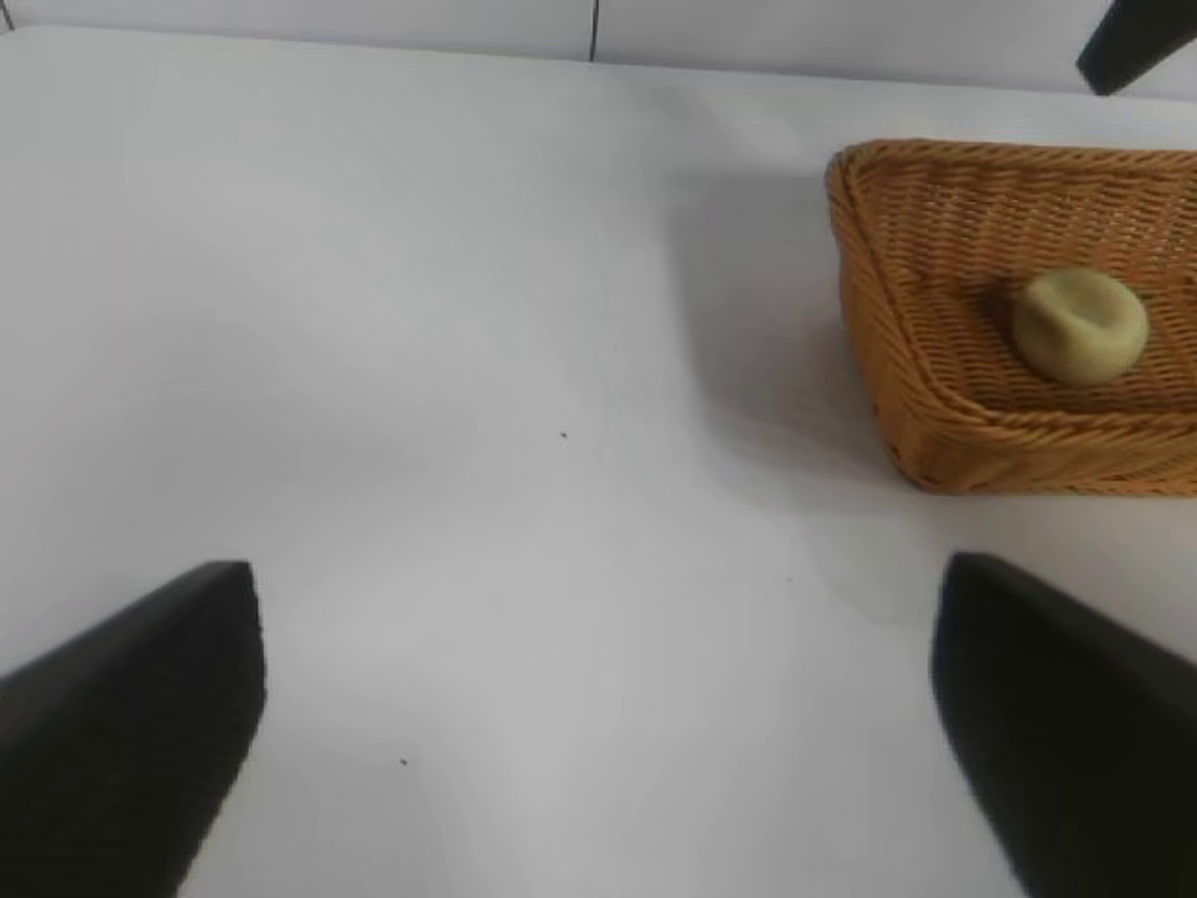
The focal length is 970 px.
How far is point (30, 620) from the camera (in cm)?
36.8
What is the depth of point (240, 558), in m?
0.393
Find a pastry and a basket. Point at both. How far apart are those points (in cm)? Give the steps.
Pastry: pixel (1080, 324), depth ≈ 46.9 cm
Basket: pixel (973, 421), depth ≈ 36.9 cm
Difference in the image plane ≈ 10.0 cm
Depth difference = 46.9 - 36.9 = 10.0 cm
Straight-line distance = √(difference in the image plane² + depth difference²) = √(10.0² + 10.0²) = 14.1 cm
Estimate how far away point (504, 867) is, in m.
0.322
